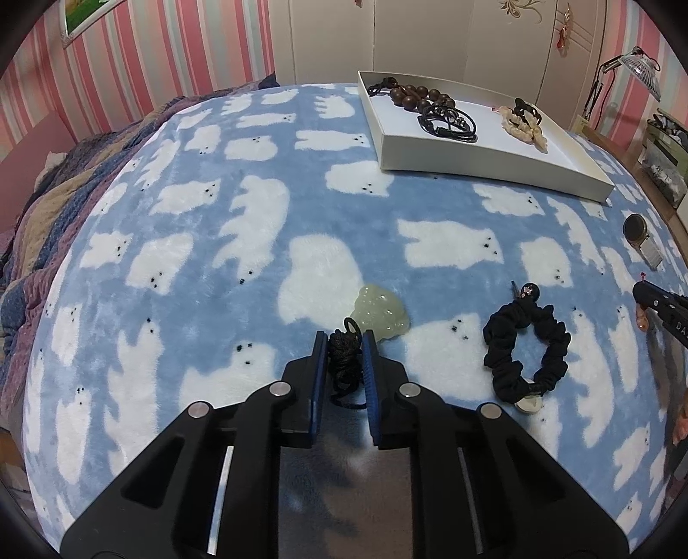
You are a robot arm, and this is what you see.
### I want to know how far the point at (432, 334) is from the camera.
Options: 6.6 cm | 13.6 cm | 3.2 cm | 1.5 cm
13.6 cm

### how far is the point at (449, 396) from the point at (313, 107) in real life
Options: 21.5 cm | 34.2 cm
34.2 cm

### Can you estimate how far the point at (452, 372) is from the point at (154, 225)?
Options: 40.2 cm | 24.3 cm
24.3 cm

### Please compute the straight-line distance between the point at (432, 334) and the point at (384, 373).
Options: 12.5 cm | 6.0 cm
6.0 cm

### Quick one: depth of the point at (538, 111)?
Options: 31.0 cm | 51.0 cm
31.0 cm

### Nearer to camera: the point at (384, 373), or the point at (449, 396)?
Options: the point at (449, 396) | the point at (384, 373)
the point at (384, 373)

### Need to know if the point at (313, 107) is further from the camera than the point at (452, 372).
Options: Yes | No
Yes

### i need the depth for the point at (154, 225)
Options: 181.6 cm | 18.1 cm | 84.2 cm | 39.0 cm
18.1 cm

